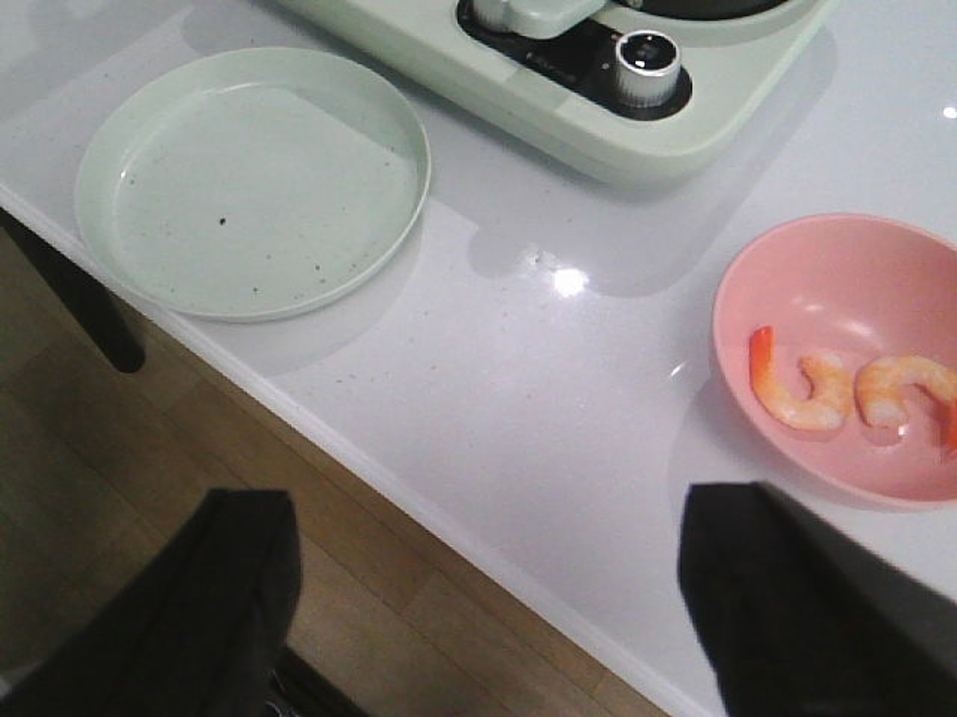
**Question:** From the middle of the image, which direction, right or left, should a sideways sweep go so that it reaches the border having never met the silver knob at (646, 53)?
**Answer:** Left

**Question:** Which half of the picture (right or left) would you mask so that the silver knob stays visible?
**Answer:** Left

